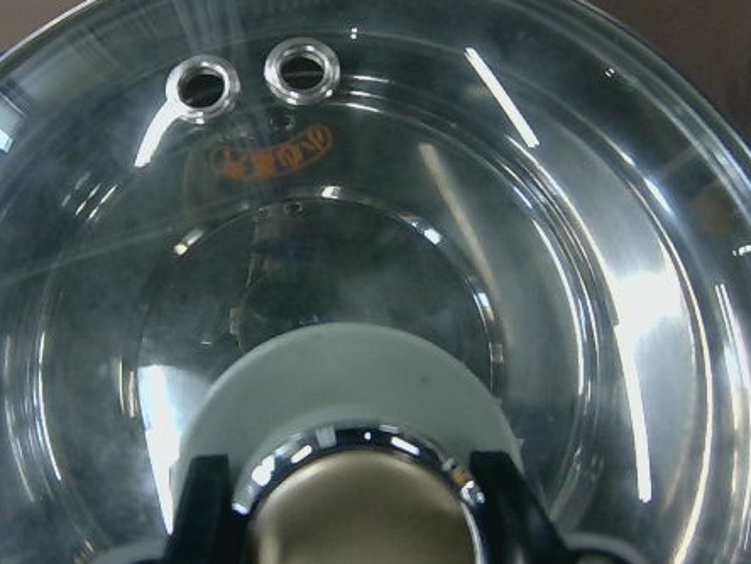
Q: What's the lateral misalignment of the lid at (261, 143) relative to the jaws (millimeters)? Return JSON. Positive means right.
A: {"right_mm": -21}
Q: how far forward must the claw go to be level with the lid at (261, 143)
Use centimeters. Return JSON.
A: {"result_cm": 8.6}
